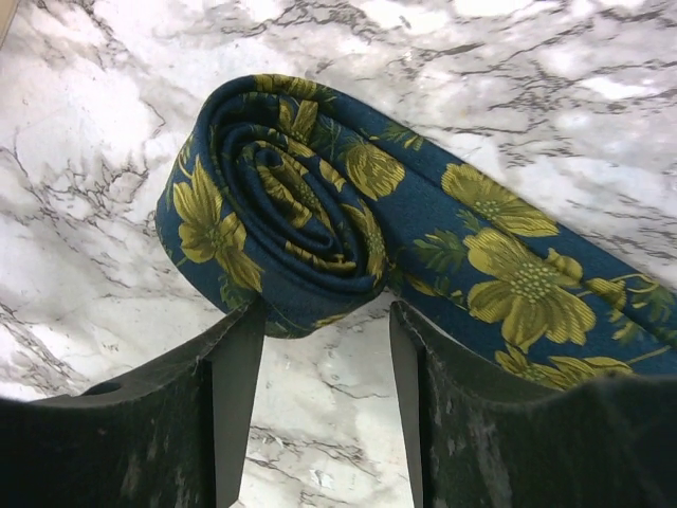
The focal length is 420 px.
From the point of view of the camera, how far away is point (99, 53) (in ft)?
0.643

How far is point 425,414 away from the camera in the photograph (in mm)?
84

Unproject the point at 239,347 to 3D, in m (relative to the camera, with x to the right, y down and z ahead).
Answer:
(-0.028, 0.025, 0.114)

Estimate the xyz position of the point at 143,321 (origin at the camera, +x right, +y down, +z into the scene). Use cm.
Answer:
(-11.3, 3.7, 23.5)

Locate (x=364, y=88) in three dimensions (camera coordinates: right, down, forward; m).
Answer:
(0.009, -0.065, 0.159)

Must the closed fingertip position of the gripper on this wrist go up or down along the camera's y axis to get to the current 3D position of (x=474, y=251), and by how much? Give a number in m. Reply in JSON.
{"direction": "up", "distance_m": 0.022}

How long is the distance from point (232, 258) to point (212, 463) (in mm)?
61

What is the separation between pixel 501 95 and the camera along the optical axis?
0.471 ft

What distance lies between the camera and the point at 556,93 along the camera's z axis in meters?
0.138

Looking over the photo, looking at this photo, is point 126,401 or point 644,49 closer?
point 126,401

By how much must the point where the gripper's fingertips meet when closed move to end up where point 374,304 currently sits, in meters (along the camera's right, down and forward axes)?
(0.020, 0.001, 0.033)

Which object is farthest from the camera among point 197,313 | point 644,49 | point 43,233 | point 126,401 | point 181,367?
point 43,233

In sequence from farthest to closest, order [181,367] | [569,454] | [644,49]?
1. [644,49]
2. [181,367]
3. [569,454]

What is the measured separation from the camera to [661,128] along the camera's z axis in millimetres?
131

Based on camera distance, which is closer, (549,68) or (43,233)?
(549,68)

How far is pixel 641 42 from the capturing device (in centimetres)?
12.7

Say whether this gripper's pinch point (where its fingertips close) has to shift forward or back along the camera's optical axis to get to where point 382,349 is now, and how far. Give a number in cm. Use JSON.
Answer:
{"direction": "forward", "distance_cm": 3.8}

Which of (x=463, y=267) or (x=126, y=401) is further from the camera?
(x=463, y=267)

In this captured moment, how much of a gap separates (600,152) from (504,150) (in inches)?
1.21

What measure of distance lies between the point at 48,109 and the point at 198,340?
0.191m

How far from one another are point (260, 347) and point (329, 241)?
4.4 cm

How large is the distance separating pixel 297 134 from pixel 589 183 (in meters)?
0.105

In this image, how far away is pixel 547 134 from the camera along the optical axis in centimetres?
14.2

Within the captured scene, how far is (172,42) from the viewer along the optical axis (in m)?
0.181

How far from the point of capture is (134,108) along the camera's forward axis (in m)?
0.198

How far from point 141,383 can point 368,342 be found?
12.3 cm

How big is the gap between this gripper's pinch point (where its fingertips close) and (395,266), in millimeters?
34
